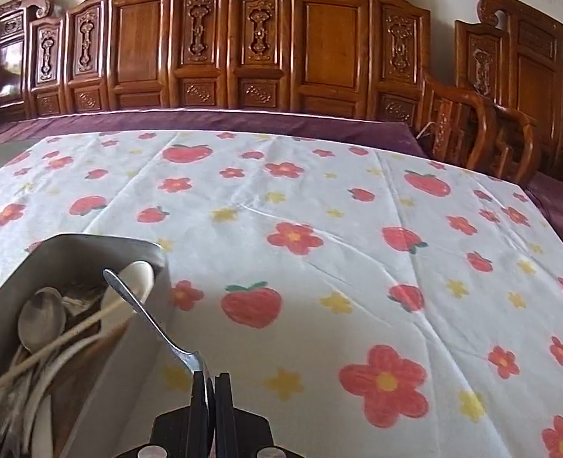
**What is the distance between the camera and the spot at pixel 7,95, in cm?**
128.3 centimeters.

**Please estimate how far the spot at pixel 314,144 lies from the spot at pixel 85,336. Give it in cm.**
About 48.9 centimeters.

**Roughly how far is the spot at pixel 37,338 from the spot at pixel 222,48 in the actual scene, in cm?**
Close to 120.3 centimeters.

**Please tell me the depth of the spot at pixel 405,53 as seen from the camera. Give it in cm.**
I'd say 110.7 centimeters.

**Not the pixel distance, the real one: how far is the spot at pixel 405,53 from the spot at pixel 283,114, in cm?**
50.1 centimeters or so.

